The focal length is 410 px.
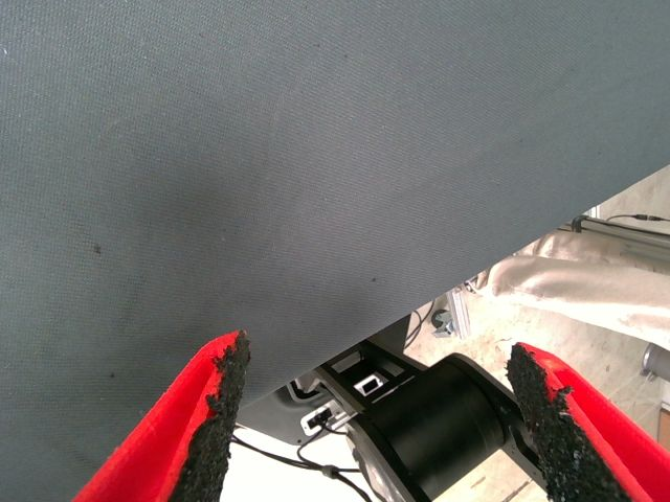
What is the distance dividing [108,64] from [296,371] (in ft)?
0.442

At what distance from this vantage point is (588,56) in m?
0.211

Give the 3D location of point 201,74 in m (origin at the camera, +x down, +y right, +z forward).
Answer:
(-0.060, -0.047, 0.135)

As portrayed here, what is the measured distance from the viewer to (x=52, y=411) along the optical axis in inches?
5.54

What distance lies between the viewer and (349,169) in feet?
0.548

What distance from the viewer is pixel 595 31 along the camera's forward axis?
8.18 inches

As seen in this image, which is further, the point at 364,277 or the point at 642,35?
the point at 642,35

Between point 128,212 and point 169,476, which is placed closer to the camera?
point 169,476

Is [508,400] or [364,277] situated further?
[508,400]

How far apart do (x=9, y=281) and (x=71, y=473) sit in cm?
7.6

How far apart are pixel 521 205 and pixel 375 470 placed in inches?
13.41

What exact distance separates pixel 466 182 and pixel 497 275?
0.993m

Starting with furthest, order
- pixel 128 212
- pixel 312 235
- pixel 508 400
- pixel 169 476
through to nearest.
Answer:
pixel 508 400, pixel 312 235, pixel 128 212, pixel 169 476

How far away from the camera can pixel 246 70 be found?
140 mm

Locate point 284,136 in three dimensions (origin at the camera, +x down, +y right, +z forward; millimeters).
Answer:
(-44, -22, 152)

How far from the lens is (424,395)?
46.9cm

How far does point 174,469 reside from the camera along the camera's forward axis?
63 millimetres

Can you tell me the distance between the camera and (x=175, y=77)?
5.18 inches

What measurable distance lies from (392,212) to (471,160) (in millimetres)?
49

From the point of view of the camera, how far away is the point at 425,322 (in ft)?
4.316

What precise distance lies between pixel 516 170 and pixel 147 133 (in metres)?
0.172

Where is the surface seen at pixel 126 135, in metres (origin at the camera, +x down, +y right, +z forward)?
(-0.038, -0.069, 0.130)

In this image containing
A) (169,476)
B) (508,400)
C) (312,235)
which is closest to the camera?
(169,476)
